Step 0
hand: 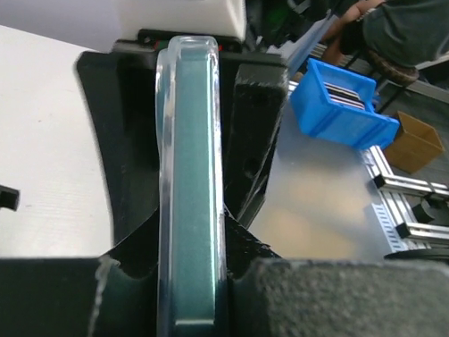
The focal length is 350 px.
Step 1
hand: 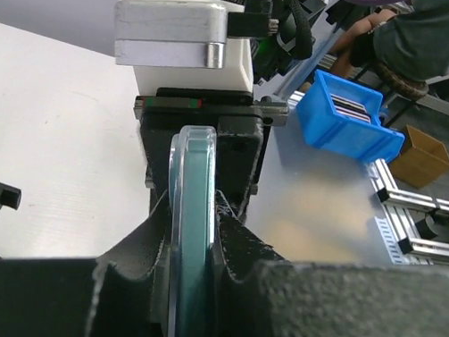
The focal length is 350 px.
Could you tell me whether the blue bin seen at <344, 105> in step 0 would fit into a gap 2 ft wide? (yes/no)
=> yes
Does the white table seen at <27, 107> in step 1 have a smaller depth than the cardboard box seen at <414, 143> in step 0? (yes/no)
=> yes
